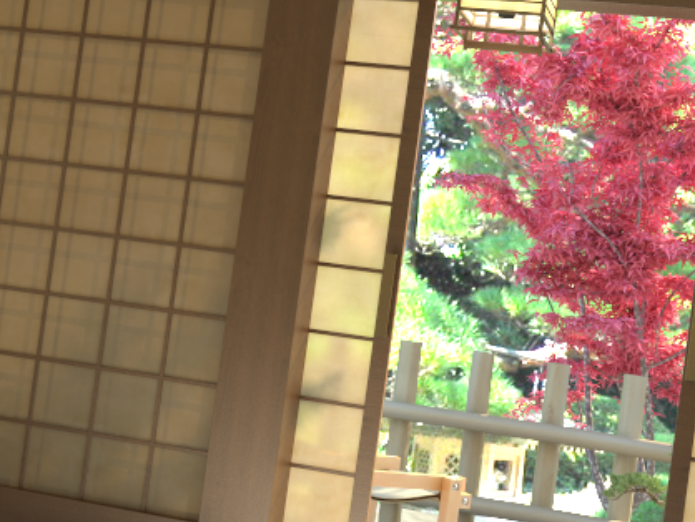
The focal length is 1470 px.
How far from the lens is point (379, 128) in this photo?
5.43 meters

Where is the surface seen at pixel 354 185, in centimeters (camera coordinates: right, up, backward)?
(3, 28, -544)

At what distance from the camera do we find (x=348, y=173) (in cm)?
545

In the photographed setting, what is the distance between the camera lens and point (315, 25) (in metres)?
5.30

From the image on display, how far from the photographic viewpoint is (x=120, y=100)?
5.57m

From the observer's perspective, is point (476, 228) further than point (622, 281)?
Yes

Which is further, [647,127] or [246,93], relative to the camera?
[647,127]

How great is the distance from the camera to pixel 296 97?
5.30m

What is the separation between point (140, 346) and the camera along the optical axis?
18.0 feet

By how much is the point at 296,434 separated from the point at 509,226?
617 cm

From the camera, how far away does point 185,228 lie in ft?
18.0

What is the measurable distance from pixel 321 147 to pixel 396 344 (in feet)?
20.2

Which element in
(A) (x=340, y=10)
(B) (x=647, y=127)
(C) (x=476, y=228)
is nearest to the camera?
(A) (x=340, y=10)

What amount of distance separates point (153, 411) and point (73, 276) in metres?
0.60

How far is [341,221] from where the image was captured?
214 inches

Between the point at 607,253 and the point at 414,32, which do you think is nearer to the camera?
the point at 414,32

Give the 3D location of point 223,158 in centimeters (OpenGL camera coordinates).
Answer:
(-46, 38, -546)

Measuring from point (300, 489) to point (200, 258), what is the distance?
0.93 meters

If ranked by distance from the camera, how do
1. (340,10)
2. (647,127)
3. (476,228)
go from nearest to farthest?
(340,10) → (647,127) → (476,228)

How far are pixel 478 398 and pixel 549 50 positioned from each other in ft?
13.9

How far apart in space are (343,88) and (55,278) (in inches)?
51.6

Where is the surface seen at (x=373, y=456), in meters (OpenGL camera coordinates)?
(0.09, -0.71, -5.35)

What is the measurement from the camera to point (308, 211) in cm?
527
